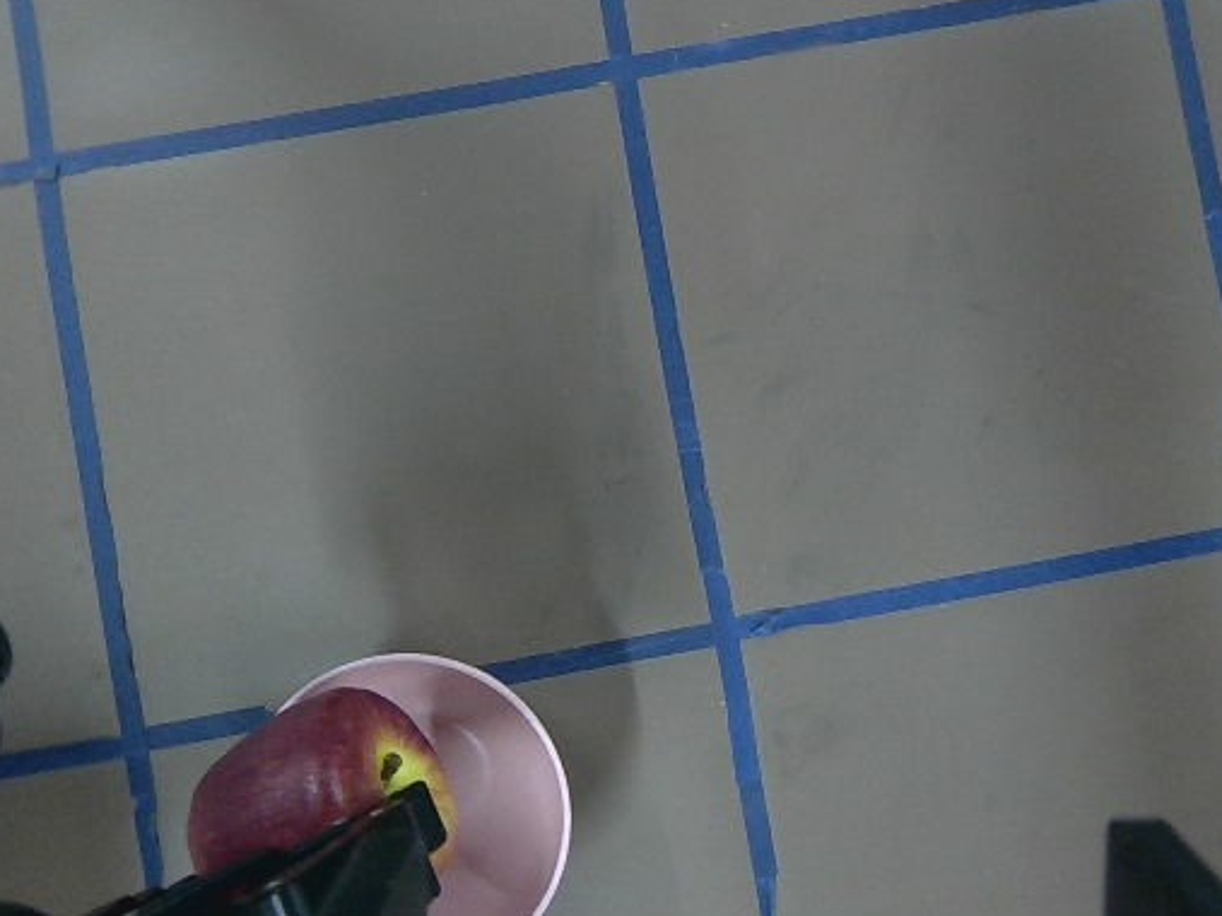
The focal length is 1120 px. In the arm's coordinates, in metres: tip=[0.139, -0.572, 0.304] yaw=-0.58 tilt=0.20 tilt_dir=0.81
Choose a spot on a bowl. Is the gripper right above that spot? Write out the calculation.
Bowl: at (514, 835)
Going straight down, the gripper lands at: (687, 659)
Error right in the picture ≈ -0.070 m
Error up in the picture ≈ -0.067 m
Picture right, in the arm's axes = (cos(yaw), sin(yaw)) = (cos(-0.58), sin(-0.58)) = (0.836, -0.548)
Picture up, in the arm's axes = (-sin(yaw), cos(yaw)) = (0.548, 0.836)
Move = error right × picture right + error up × picture up = -0.070 × (0.836, -0.548) + (-0.067) × (0.548, 0.836) = (-0.095, -0.018) m
Goal = tip + move = (0.139, -0.572) + (-0.095, -0.018) = (0.044, -0.590) m
Distance to move = √((-0.095)² + (-0.018)²) = 0.097 m
Lined up (within 0.02 m)? 0.097 ≥ 0.02, so no
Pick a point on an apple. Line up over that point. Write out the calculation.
Apple: at (297, 784)
Going straight down, the gripper lands at: (687, 659)
Error right in the picture ≈ -0.126 m
Error up in the picture ≈ -0.027 m
Picture right, in the arm's axes = (cos(yaw), sin(yaw)) = (cos(-0.58), sin(-0.58)) = (0.836, -0.548)
Picture up, in the arm's axes = (-sin(yaw), cos(yaw)) = (0.548, 0.836)
Move = error right × picture right + error up × picture up = -0.126 × (0.836, -0.548) + (-0.027) × (0.548, 0.836) = (-0.120, 0.046) m
Goal = tip + move = (0.139, -0.572) + (-0.120, 0.046) = (0.019, -0.526) m
Distance to move = √((-0.120)² + 0.046²) = 0.129 m
Already lined up (within 0.02 m)? 0.129 ≥ 0.02, so no
